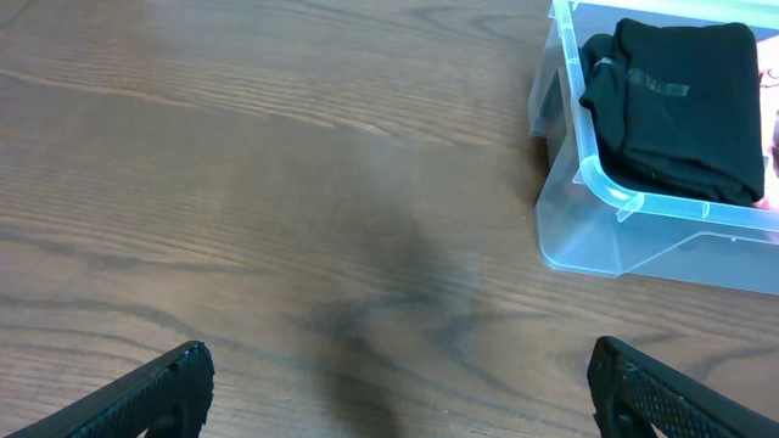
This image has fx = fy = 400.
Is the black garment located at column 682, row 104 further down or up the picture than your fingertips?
up
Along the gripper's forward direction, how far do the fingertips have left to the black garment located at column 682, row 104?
approx. 22.9 cm
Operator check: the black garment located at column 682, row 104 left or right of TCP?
right
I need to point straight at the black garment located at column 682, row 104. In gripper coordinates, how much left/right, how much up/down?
21.5 cm right / 2.1 cm up
